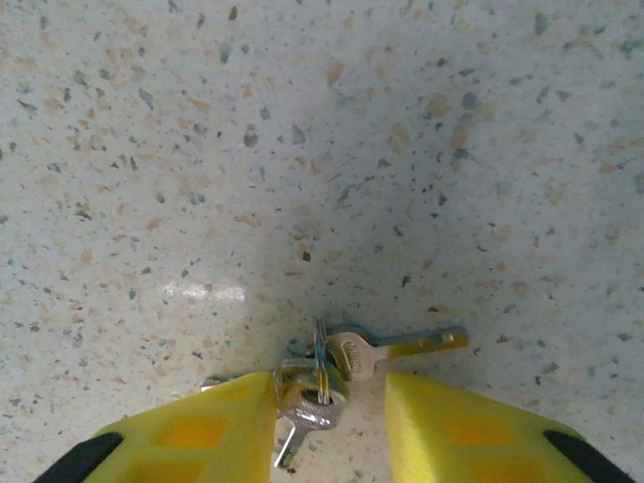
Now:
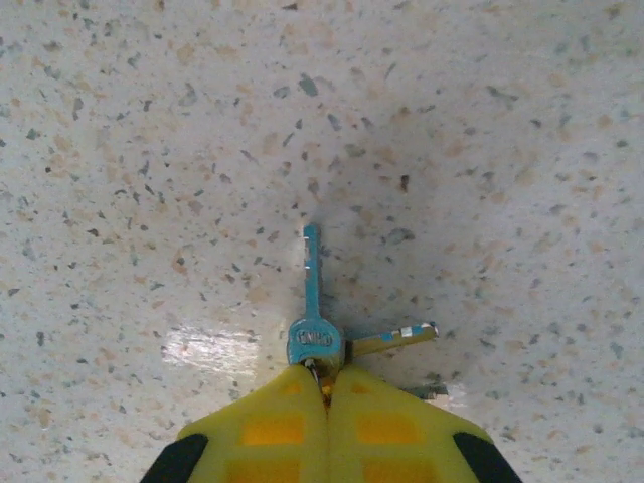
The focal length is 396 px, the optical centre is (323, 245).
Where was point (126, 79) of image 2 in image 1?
out of view
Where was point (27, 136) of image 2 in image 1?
out of view
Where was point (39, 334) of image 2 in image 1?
out of view
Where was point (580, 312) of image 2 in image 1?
[97, 54]
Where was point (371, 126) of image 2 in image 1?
out of view
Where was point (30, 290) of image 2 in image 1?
out of view
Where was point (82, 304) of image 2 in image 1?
out of view
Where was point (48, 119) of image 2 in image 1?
out of view
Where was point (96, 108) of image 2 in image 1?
out of view
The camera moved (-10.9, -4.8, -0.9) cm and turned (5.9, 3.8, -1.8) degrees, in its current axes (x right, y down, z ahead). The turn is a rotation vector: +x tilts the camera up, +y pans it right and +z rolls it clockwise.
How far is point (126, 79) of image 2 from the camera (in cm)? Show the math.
Match in image 1: out of view, so can't triangulate
Depth ≈ 8.8 cm
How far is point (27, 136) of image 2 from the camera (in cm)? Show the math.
Match in image 1: out of view, so can't triangulate
Depth ≈ 9.4 cm
